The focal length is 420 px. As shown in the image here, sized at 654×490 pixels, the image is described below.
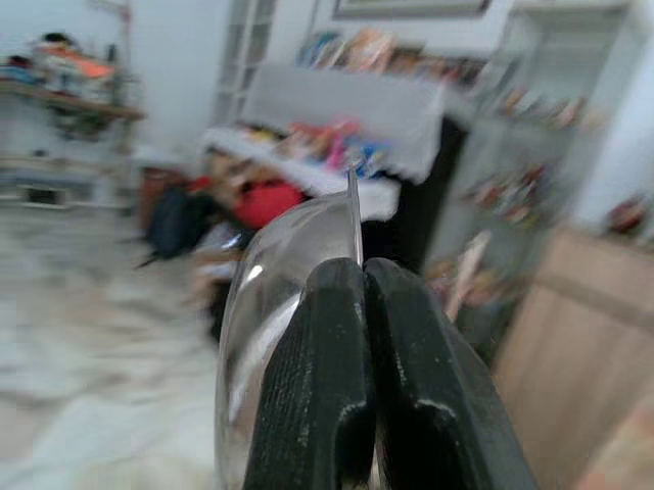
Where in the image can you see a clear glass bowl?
(275, 296)

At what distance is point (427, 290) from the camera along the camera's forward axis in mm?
76
